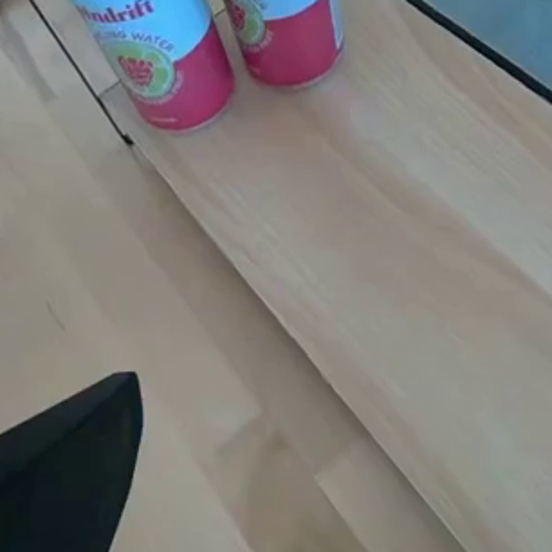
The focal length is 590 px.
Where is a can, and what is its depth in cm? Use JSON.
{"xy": [282, 9], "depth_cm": 31.5}
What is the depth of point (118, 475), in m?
0.096
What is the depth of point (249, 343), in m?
0.353
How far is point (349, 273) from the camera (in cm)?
31.1
